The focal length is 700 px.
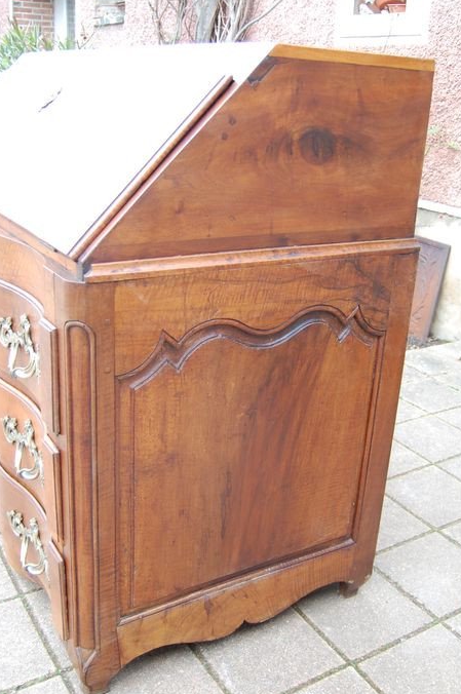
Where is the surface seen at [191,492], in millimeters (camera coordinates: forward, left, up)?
(1650, 91, -339)

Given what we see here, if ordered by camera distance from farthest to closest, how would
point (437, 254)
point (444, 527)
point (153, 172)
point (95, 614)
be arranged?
point (437, 254) → point (444, 527) → point (95, 614) → point (153, 172)

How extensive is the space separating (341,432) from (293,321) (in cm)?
38

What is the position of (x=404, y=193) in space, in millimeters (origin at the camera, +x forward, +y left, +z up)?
(1680, -416, 368)

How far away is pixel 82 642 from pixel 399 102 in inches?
56.6

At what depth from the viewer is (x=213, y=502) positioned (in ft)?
5.56

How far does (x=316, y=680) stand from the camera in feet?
5.87

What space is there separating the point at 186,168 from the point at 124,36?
6.37 metres

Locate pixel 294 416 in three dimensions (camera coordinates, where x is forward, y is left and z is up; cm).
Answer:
(173, -16, -17)

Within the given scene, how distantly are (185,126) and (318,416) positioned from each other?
0.80m

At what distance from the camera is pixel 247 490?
174cm

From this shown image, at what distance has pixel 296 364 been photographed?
5.52 ft

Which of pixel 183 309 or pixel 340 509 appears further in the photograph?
pixel 340 509

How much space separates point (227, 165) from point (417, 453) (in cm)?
191

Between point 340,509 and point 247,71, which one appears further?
point 340,509

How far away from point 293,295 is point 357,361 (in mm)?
310

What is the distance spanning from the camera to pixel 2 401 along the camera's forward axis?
1.87 meters

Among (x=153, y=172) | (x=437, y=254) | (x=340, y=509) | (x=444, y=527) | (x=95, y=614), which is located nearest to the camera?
(x=153, y=172)

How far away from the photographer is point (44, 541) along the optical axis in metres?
1.78

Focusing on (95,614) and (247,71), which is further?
(95,614)

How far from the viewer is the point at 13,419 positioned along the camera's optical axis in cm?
181

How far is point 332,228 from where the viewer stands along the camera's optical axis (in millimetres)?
1601

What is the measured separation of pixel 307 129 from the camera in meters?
1.47
